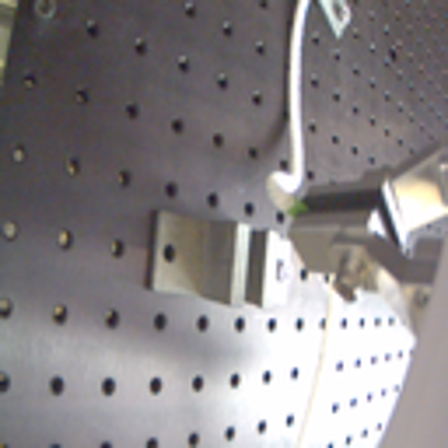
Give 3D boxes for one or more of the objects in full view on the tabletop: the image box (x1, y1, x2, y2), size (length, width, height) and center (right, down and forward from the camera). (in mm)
1. silver metal bracket: [150, 210, 294, 308], [91, 29, 29], [10, 16, 185] mm

